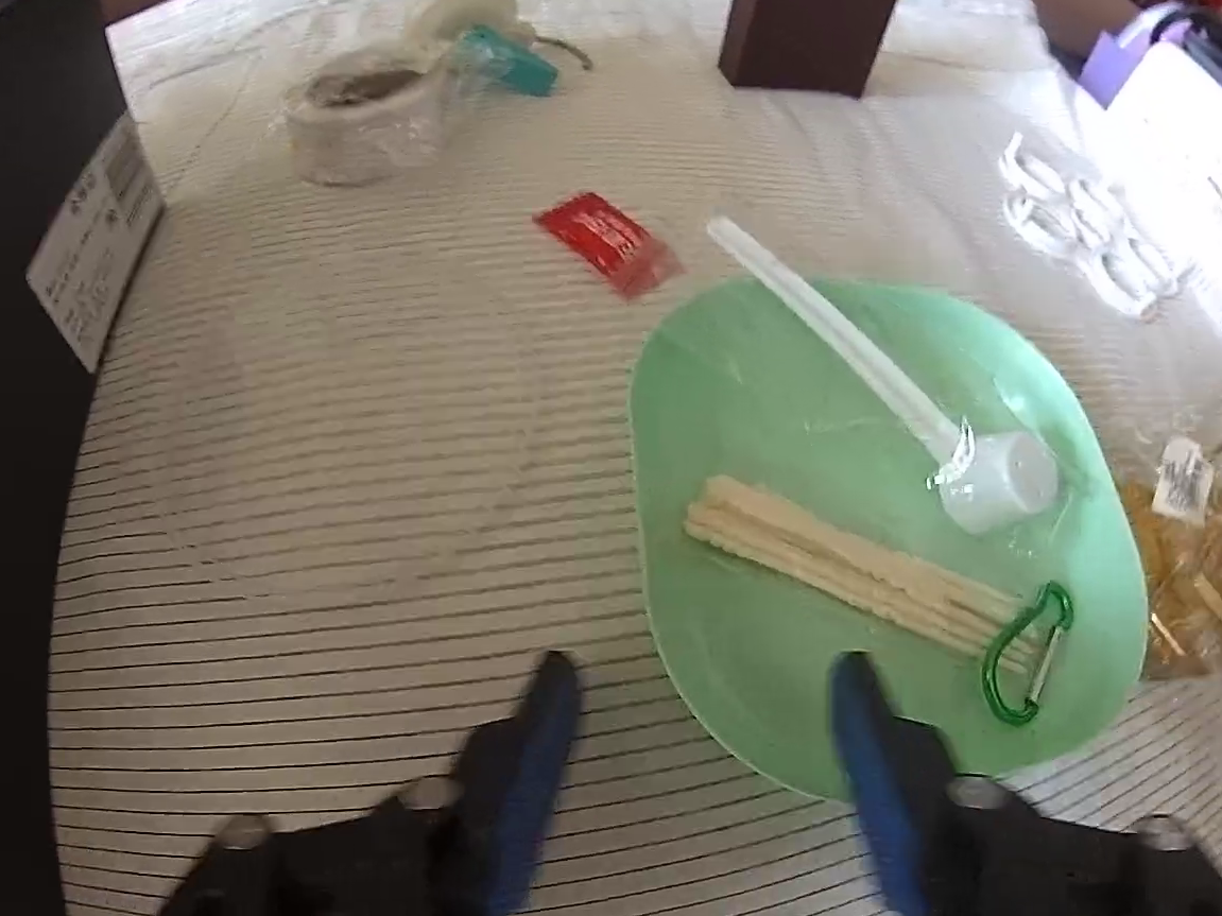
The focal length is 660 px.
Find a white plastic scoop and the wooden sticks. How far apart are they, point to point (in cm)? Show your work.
White plastic scoop: at (987, 485), depth ≈ 15.3 cm
Wooden sticks: at (849, 565), depth ≈ 14.9 cm
Gap across the image ≈ 4.2 cm
Depth gap = 15.3 - 14.9 = 0.4 cm
Straight-line distance = sqrt(gap across the image^2 + depth gap^2) = sqrt(4.2^2 + 0.4^2) = 4.2 cm
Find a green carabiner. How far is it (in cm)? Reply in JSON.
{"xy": [1030, 655], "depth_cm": 14.9}
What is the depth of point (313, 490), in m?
0.138
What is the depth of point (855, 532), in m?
0.156
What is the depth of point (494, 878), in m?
0.063
